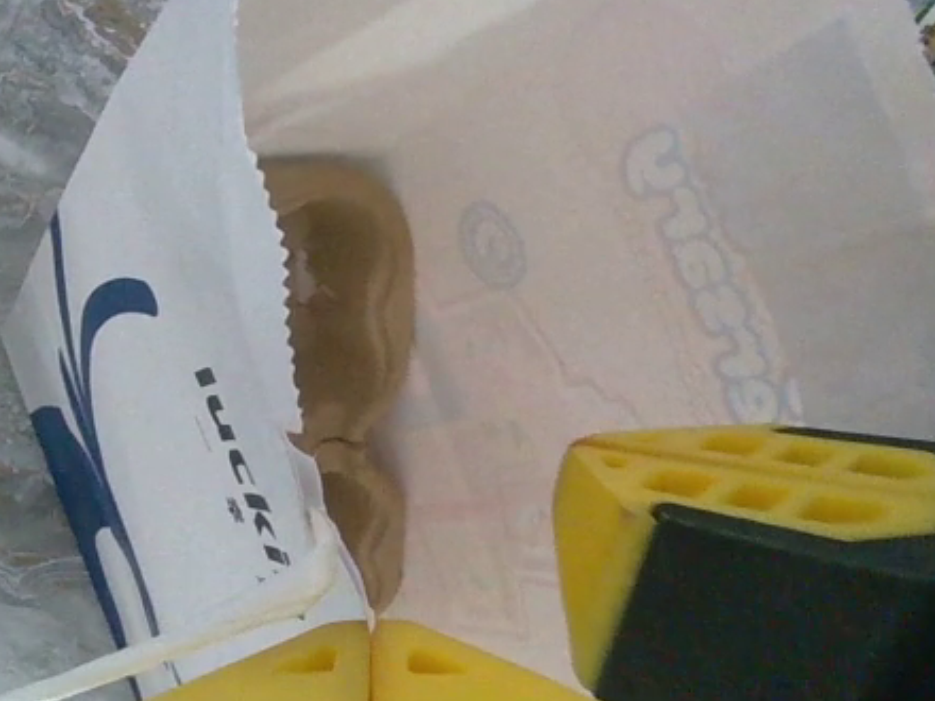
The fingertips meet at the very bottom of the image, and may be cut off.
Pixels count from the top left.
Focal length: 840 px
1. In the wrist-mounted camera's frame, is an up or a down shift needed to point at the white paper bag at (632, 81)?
Looks like up.
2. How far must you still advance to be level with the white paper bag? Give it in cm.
Still 14.0 centimeters.
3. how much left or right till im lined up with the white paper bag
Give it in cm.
From here, 6.3 centimeters to the right.
